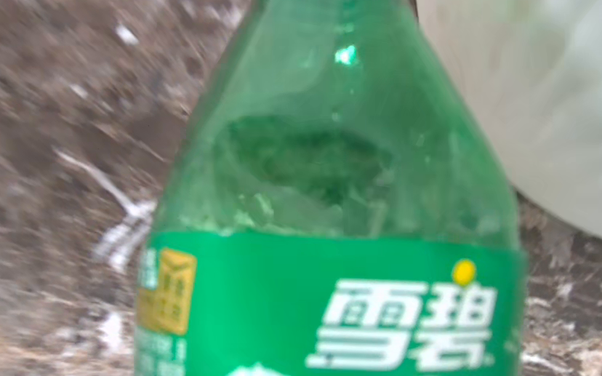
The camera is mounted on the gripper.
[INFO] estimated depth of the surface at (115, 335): 20.8 cm.
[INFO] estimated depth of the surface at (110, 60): 22.5 cm.
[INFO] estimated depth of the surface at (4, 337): 21.3 cm.
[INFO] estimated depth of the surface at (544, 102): 12.5 cm.
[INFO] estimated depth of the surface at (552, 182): 15.8 cm.
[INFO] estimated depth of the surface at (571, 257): 19.2 cm.
